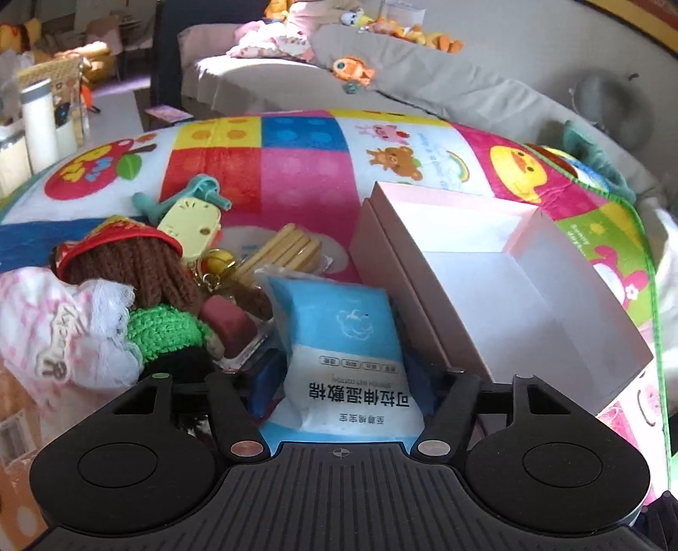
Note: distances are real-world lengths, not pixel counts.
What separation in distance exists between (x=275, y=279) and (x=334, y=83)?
4.192 feet

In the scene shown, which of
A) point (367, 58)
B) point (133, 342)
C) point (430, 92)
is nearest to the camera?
point (133, 342)

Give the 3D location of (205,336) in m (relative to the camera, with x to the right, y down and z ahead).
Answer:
(-0.068, 0.028, 0.147)

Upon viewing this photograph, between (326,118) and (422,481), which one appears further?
(326,118)

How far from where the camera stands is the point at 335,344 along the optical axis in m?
0.128

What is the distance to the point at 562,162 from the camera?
1.450 ft

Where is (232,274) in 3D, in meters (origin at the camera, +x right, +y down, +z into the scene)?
(-0.067, -0.004, 0.190)

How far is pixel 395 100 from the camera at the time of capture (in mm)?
1154

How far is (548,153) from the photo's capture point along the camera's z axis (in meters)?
0.454

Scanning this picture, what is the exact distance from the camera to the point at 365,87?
1.198 meters

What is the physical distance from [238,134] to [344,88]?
997 mm

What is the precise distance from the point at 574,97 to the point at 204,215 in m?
1.193

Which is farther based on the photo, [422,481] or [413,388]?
[413,388]

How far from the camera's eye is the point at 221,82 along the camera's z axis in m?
1.085

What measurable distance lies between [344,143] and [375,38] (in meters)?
1.278

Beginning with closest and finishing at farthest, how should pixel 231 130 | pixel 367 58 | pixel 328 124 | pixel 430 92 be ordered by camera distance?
1. pixel 231 130
2. pixel 328 124
3. pixel 430 92
4. pixel 367 58

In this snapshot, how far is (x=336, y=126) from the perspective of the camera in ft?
1.214

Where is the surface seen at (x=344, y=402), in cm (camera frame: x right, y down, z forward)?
(0.2, 4.7, 11.5)

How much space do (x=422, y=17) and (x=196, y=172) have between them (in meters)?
1.539

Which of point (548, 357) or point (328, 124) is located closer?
point (548, 357)

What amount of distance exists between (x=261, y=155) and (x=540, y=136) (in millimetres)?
943

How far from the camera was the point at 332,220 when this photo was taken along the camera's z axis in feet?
0.924

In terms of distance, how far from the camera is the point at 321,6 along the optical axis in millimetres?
1292
